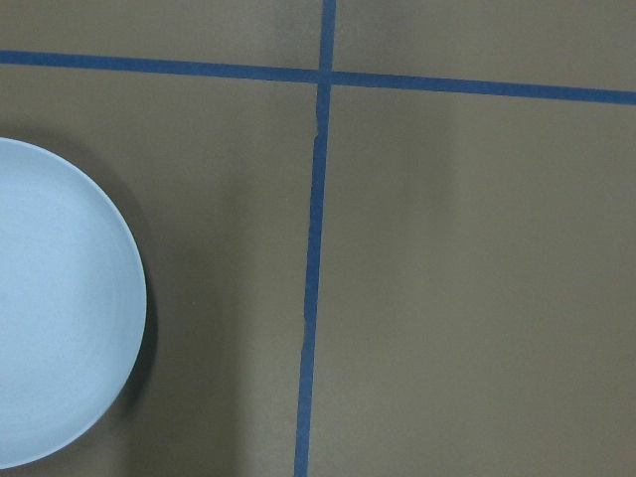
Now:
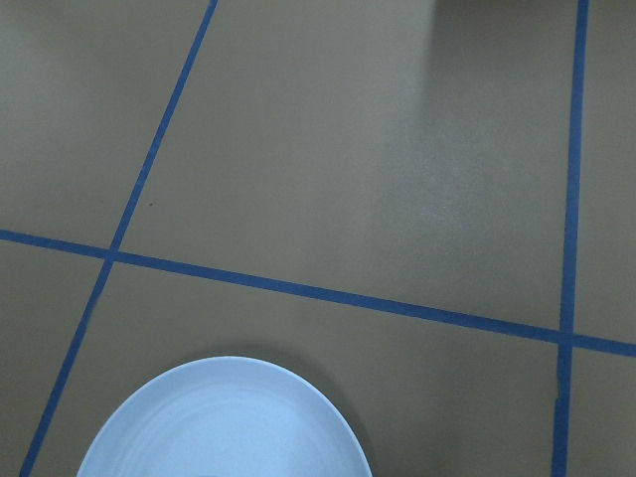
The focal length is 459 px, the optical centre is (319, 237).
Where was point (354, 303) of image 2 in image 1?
[106, 67]
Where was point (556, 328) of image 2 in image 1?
[317, 68]
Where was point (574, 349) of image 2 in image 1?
[332, 87]
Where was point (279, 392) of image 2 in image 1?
[33, 169]
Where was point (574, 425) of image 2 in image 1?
[331, 159]
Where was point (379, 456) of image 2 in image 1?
[151, 216]
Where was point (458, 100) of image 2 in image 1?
out of view
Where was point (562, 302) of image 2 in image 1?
[322, 40]
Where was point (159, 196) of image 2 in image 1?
out of view
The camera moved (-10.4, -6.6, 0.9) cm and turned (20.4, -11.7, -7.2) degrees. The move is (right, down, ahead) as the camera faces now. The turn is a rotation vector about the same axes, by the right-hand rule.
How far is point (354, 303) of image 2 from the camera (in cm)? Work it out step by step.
Same point in image 1: (106, 67)
Lens distortion: small
Corrected for the turn = (106, 67) rotated by (-20.4, 11.7, 7.2) degrees = (232, 226)
Shift in x = 232 - 354 = -122 px
Pixels from centre = 232 - 319 = -87 px
Depth = (focal length * move right - pixels from centre * move ahead) / shift = (459 * (-10.4) - (-87) * 0.9) / (-122) = (-4773.6 - (-78.3)) / (-122) = -4695.3 / (-122) = 38.5 cm
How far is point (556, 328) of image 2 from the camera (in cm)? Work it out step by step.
Same point in image 1: (317, 68)
Lens distortion: small
Corrected for the turn = (317, 68) rotated by (-20.4, 11.7, 7.2) degrees = (420, 244)
Shift in x = 420 - 556 = -136 px
Pixels from centre = 420 - 319 = 101 px
Depth = (focal length * move right - pixels from centre * move ahead) / shift = (459 * (-10.4) - 101 * 0.9) / (-136) = (-4773.6 - 90.9) / (-136) = -4864.5 / (-136) = 35.8 cm
